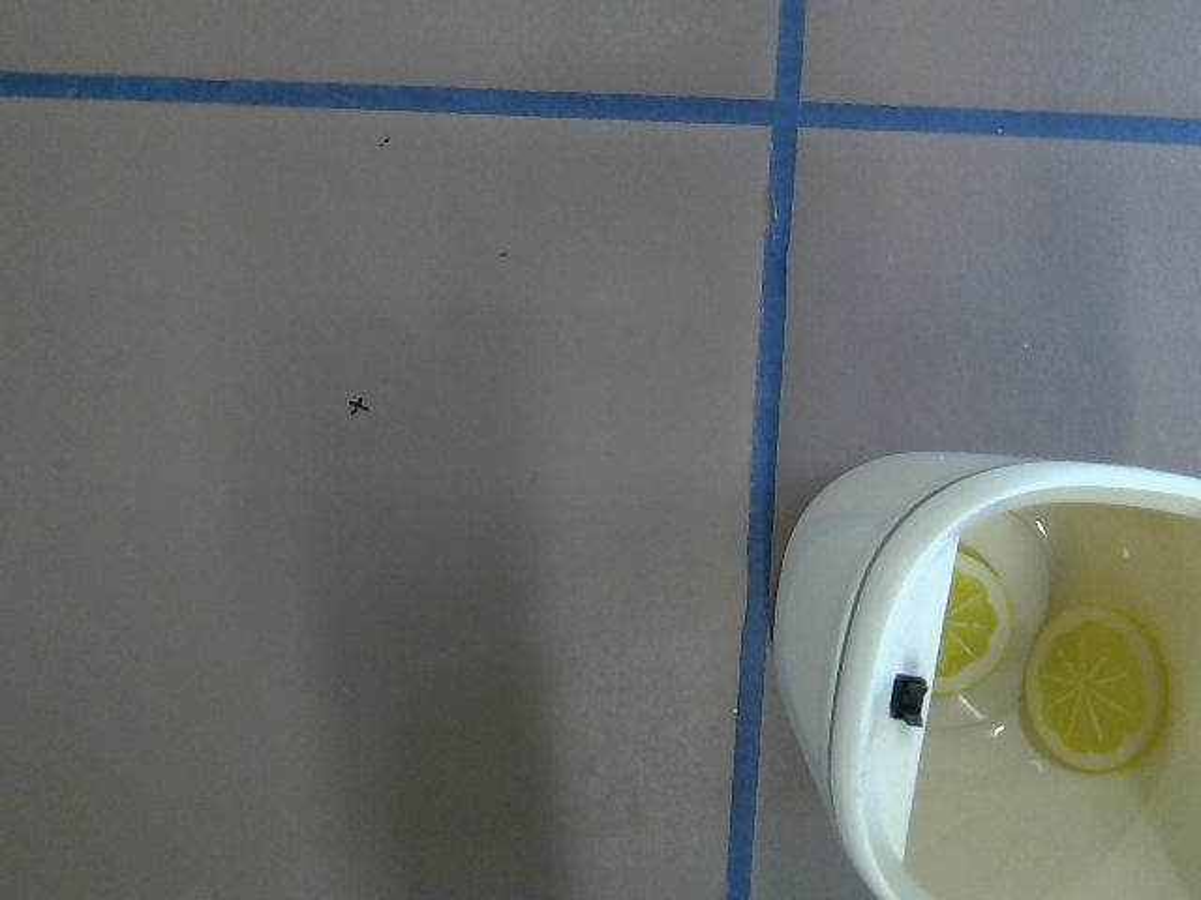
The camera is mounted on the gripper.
For my lab report, what is the width of the lemon at x=1094, y=670?
=> 5.4 centimetres
Work out how far the lemon at x=1094, y=670 is from the camera's viewpoint.
=> 32.7 centimetres
